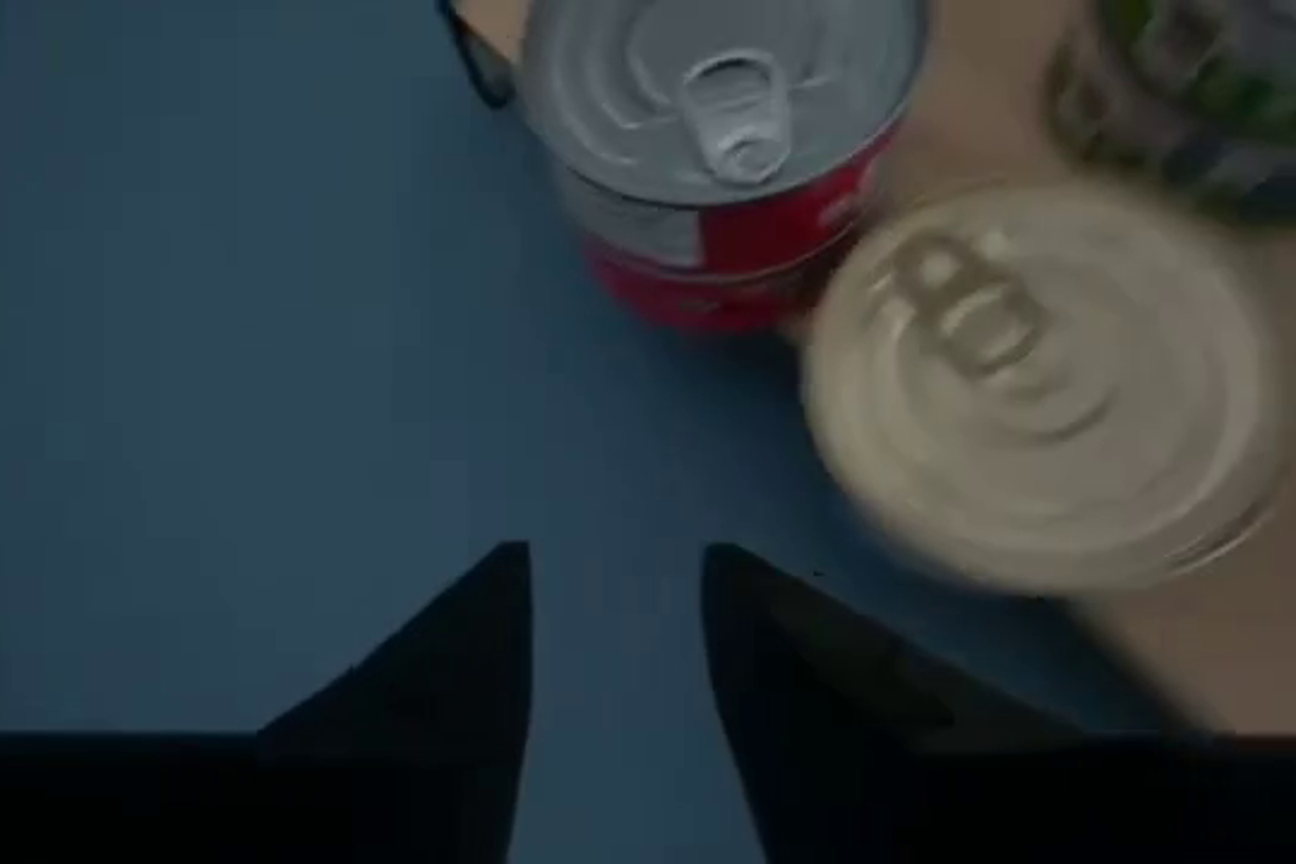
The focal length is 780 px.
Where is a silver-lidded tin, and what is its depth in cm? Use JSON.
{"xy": [1050, 409], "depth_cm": 14.4}
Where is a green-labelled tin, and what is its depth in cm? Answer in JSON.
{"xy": [1220, 51], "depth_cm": 15.3}
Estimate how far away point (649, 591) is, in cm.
23.1
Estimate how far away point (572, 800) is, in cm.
21.9
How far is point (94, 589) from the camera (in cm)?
27.3
